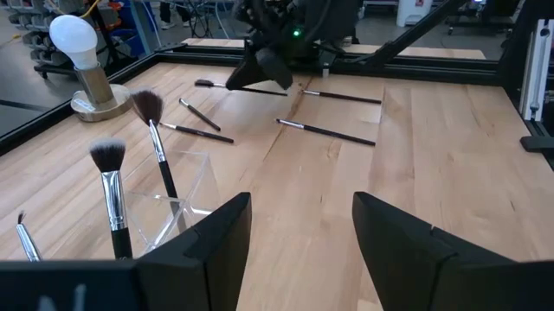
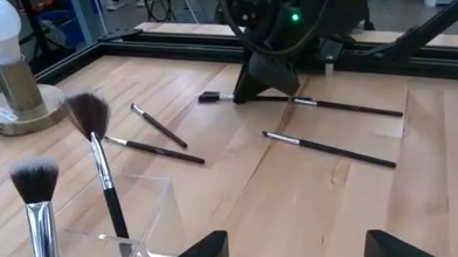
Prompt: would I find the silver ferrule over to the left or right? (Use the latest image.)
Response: left

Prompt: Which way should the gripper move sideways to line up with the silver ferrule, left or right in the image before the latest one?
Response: left

